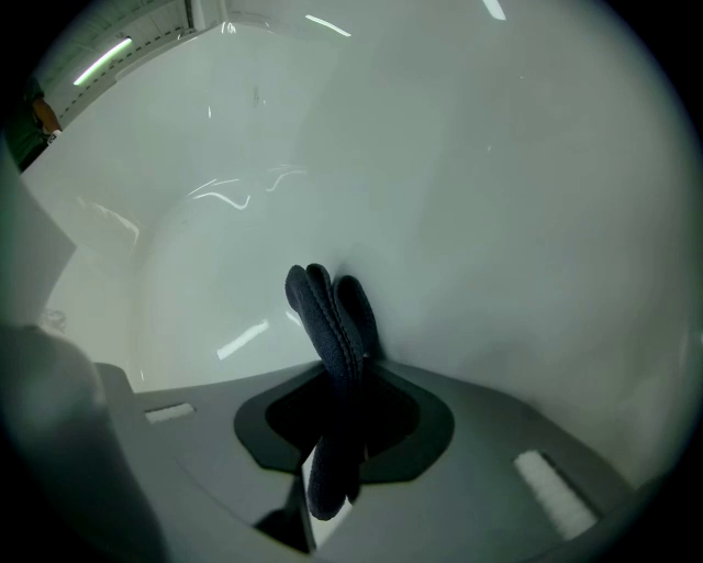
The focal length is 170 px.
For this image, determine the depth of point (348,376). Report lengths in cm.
roughly 8.9 centimetres
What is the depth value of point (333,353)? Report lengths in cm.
roughly 9.1 centimetres
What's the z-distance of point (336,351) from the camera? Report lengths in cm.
roughly 9.1 centimetres
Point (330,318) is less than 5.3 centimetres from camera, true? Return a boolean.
false
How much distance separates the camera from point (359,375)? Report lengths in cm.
roughly 9.0 centimetres
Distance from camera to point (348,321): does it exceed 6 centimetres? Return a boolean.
true
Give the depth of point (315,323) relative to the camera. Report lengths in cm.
roughly 9.5 centimetres
